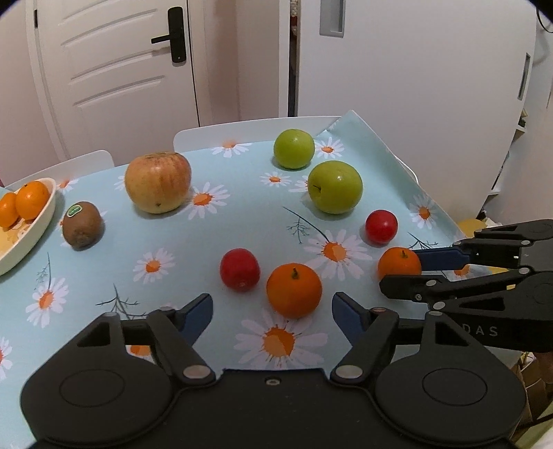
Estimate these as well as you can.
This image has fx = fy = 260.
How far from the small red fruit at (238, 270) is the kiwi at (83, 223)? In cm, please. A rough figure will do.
18cm
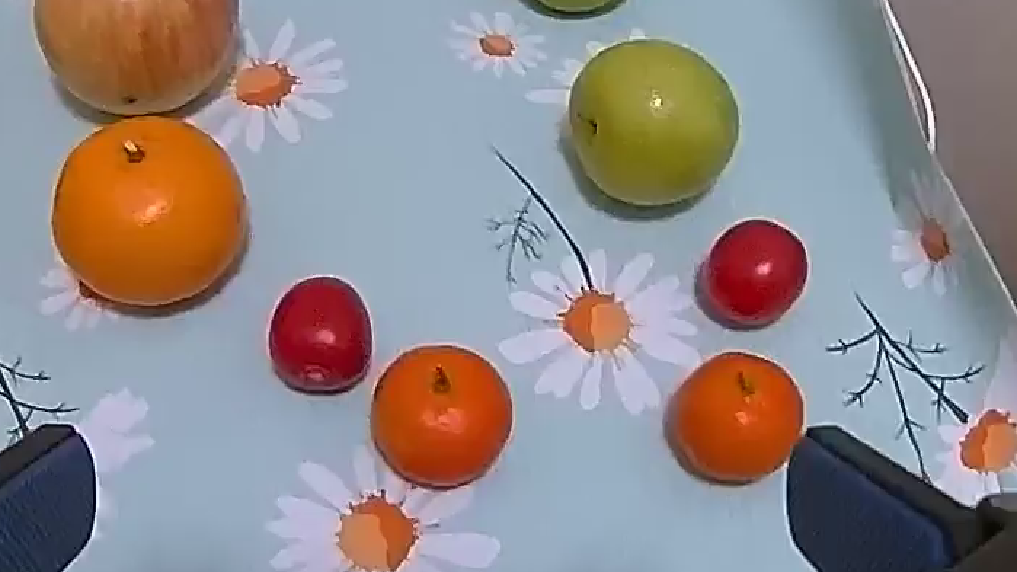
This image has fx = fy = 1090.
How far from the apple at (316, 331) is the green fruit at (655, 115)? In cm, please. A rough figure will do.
13cm
